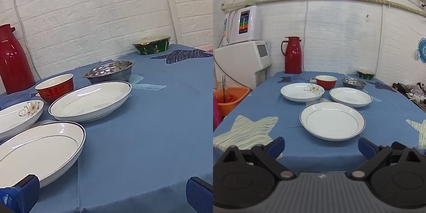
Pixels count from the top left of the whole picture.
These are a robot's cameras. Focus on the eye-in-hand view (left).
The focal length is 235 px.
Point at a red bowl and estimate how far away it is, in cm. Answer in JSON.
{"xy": [55, 87], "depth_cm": 56.4}
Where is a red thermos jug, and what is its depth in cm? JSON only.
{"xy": [9, 59], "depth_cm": 87.8}
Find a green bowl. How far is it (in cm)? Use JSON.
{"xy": [152, 45], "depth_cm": 88.6}
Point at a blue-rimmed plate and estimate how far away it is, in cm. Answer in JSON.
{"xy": [32, 155], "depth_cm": 35.6}
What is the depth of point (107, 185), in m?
0.264
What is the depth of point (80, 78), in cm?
80.7
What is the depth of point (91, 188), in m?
0.265
